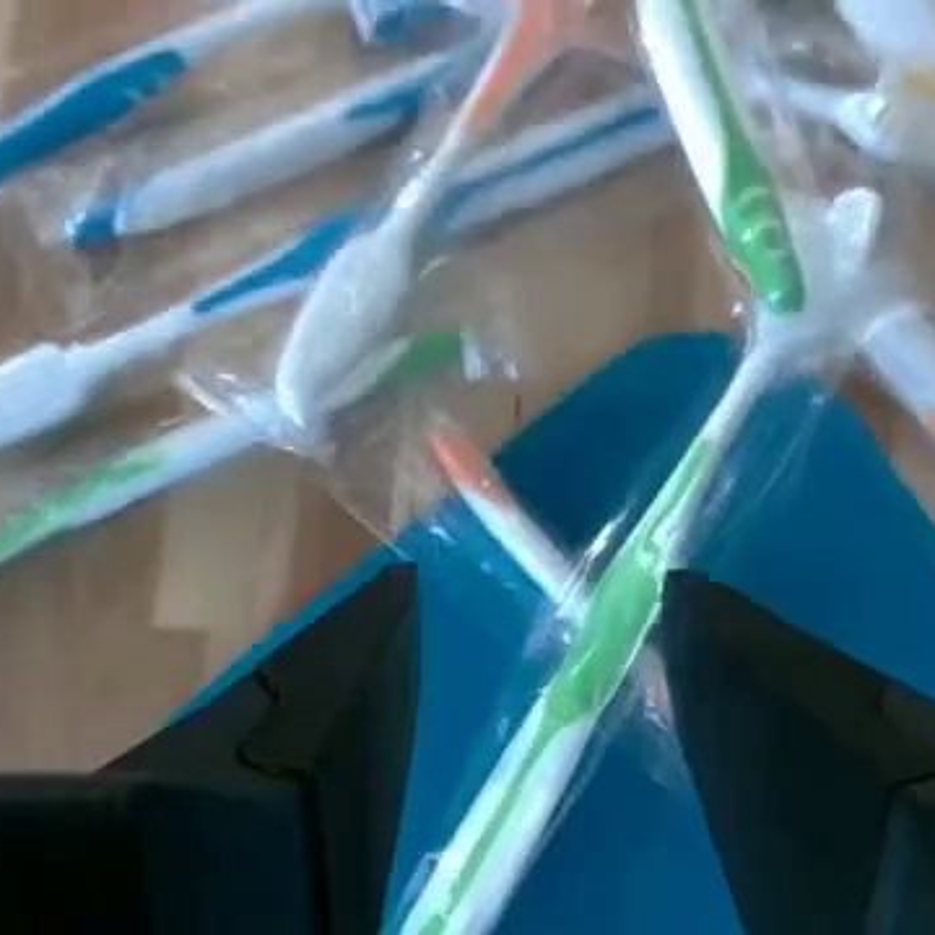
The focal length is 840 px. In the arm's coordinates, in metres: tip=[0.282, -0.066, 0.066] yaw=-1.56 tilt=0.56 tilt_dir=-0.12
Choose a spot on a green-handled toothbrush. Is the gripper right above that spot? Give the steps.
Green-handled toothbrush: at (629, 585)
Where the gripper would land: (495, 630)
Offset right in the picture ≈ 0.022 m
Offset up in the picture ≈ 0.008 m
Picture right, in the arm's axes = (cos(yaw), sin(yaw)) = (cos(-1.56), sin(-1.56)) = (0.011, -1.000)
Picture up, in the arm's axes = (-sin(yaw), cos(yaw)) = (1.000, 0.011)
Move = offset right × picture right + offset up × picture up = 0.022 × (0.011, -1.000) + 0.008 × (1.000, 0.011) = (0.008, -0.022) m
Target = tip + move = (0.282, -0.066) + (0.008, -0.022) = (0.290, -0.088) m
Length of the move = √(0.008² + (-0.022)²) = 0.023 m
Lined up (within 0.02 m)? 0.023 ≥ 0.02, so no
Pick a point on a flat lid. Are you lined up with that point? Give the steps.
Flat lid: at (876, 567)
Where the gripper would land: (495, 630)
Offset right in the picture ≈ 0.078 m
Offset up in the picture ≈ 0.012 m
Picture right, in the arm's axes = (cos(yaw), sin(yaw)) = (cos(-1.56), sin(-1.56)) = (0.011, -1.000)
Picture up, in the arm's axes = (-sin(yaw), cos(yaw)) = (1.000, 0.011)
Move = offset right × picture right + offset up × picture up = 0.078 × (0.011, -1.000) + 0.012 × (1.000, 0.011) = (0.013, -0.078) m
Target = tip + move = (0.282, -0.066) + (0.013, -0.078) = (0.295, -0.144) m
Length of the move = √(0.013² + (-0.078)²) = 0.079 m
Lined up (within 0.02 m)? 0.079 ≥ 0.02, so no
